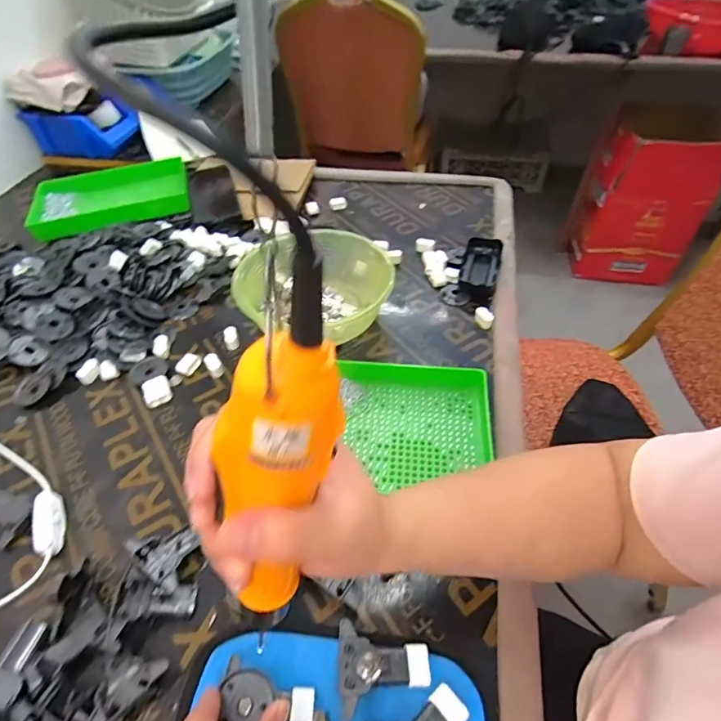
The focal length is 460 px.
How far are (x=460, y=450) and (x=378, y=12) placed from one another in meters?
1.194

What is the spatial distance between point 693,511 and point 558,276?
1.595 m

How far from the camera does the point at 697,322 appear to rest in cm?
77.5

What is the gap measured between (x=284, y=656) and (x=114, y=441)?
282 mm

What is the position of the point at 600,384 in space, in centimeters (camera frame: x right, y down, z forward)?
(40.6, 4.0, 76.9)

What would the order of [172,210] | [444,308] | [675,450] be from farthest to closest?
1. [172,210]
2. [444,308]
3. [675,450]

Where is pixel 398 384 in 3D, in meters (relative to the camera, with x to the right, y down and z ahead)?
(0.041, 0.026, 0.490)

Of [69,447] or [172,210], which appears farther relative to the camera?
[172,210]

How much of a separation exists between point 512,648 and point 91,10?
1.269 m

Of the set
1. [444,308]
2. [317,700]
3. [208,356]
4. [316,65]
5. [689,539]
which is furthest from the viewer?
[316,65]

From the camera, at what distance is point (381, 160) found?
4.911ft

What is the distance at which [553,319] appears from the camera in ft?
5.762

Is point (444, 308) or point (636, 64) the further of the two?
point (636, 64)

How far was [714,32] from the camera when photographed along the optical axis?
1.140m

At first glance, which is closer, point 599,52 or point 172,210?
point 172,210

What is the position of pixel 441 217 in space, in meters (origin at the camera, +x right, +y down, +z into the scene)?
(0.132, -0.233, 0.743)

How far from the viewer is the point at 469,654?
0.345 metres

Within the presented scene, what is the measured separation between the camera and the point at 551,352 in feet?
2.950

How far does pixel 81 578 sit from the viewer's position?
36.6 cm

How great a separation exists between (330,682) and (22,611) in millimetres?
257

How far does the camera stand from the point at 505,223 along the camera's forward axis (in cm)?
70.3

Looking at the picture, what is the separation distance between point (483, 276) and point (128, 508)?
1.696 feet

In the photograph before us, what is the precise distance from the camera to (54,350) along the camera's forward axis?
0.556 meters
